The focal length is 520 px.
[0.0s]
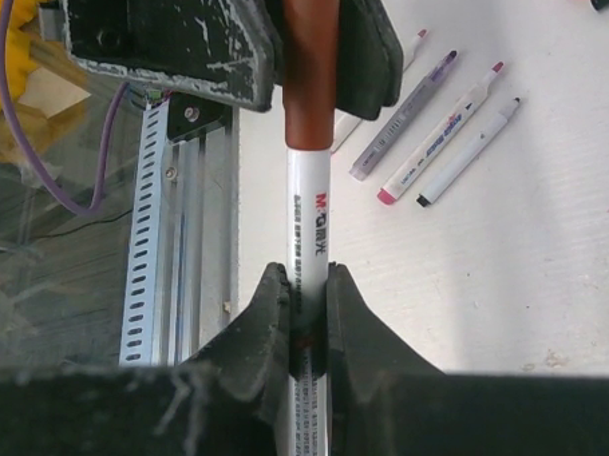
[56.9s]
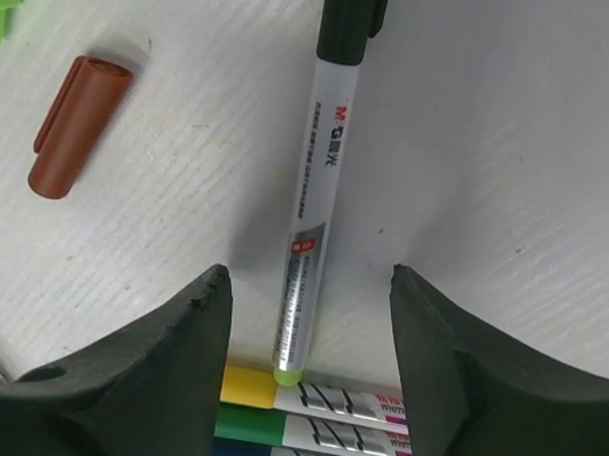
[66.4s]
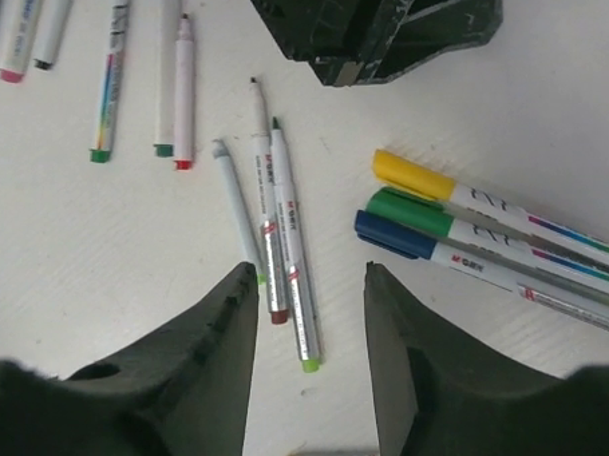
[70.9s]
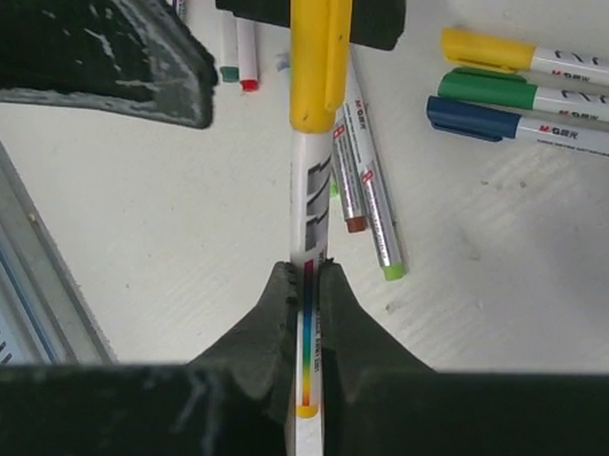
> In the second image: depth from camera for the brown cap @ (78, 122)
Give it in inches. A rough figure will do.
Its depth is about 5 inches.
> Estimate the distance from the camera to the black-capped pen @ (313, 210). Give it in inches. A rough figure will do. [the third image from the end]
Looks like 5 inches.
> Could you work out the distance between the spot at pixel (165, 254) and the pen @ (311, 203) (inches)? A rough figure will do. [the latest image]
I'd say 9 inches.
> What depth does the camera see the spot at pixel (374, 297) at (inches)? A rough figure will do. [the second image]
It's about 6 inches away.
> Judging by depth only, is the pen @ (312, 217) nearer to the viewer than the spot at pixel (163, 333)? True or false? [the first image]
True
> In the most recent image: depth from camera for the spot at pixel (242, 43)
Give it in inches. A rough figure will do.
About 11 inches from the camera.
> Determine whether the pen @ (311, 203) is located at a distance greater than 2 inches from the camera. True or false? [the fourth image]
True
